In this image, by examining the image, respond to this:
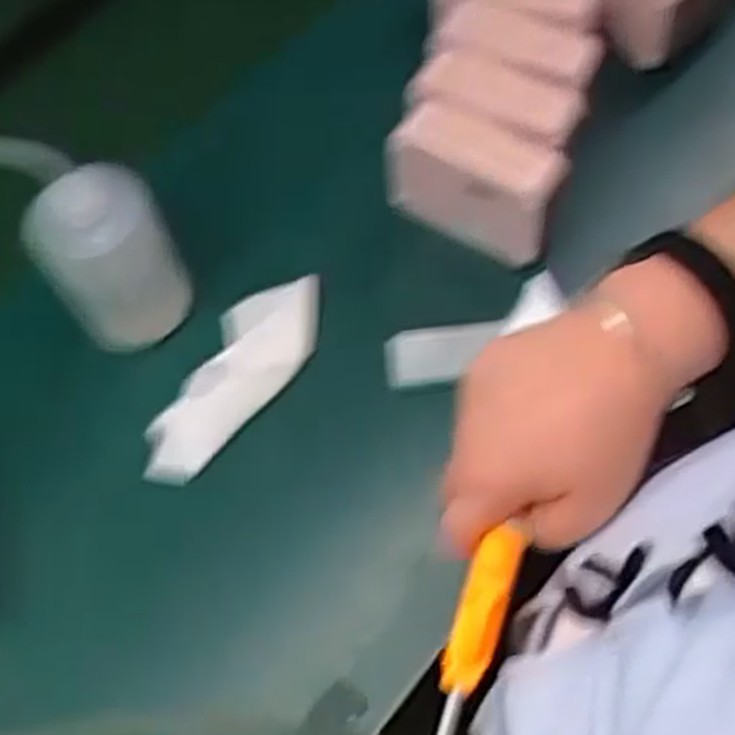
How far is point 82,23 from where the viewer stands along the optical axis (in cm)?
123.3

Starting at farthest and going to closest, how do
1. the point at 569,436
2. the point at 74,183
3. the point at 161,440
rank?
the point at 161,440 → the point at 74,183 → the point at 569,436

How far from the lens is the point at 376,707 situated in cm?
68.2

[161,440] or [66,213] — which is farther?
[161,440]

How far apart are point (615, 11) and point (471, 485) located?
1.631 feet

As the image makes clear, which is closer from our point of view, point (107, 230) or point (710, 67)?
point (107, 230)

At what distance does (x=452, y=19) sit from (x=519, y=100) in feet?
0.331

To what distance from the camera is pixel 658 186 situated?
886mm

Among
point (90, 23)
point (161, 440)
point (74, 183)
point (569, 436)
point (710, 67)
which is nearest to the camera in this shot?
point (569, 436)

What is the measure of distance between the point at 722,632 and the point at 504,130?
510mm

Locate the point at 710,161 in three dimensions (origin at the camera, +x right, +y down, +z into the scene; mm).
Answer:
(303, -182, 892)

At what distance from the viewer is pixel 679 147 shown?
2.890 ft

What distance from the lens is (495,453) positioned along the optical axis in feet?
1.462

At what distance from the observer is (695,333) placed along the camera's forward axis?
0.429 m

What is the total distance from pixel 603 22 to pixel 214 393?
0.420 m

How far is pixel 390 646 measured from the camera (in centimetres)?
69.9

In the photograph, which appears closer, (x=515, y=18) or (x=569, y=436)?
(x=569, y=436)

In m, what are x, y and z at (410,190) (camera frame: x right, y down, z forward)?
(0.034, -0.137, 0.797)

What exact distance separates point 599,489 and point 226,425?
0.373m

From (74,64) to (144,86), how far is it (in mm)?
131

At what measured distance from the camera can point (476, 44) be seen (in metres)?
0.789

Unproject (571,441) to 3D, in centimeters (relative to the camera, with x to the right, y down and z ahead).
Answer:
(8.6, 3.1, 43.5)

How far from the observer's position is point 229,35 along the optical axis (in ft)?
4.545
